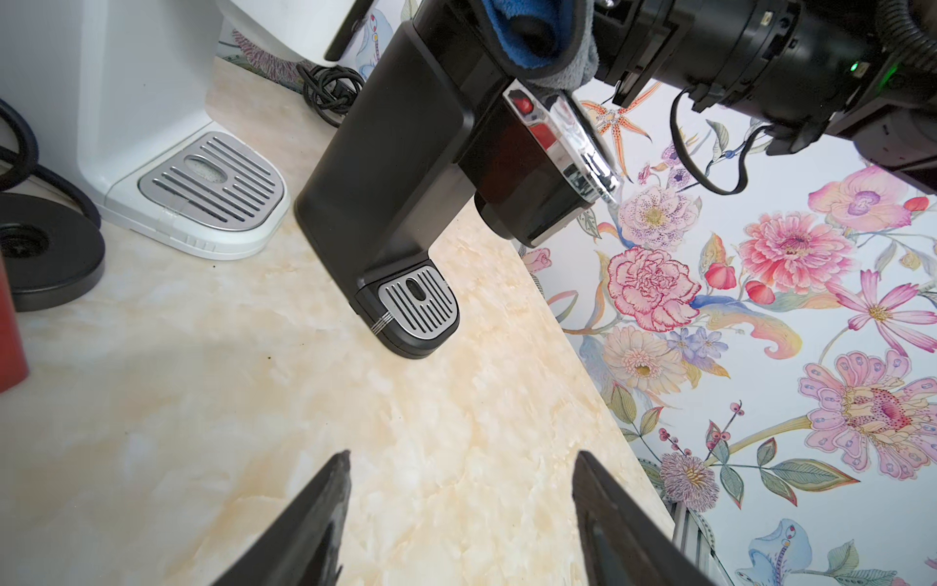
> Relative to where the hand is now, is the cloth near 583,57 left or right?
right
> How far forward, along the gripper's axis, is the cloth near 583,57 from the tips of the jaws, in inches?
7in
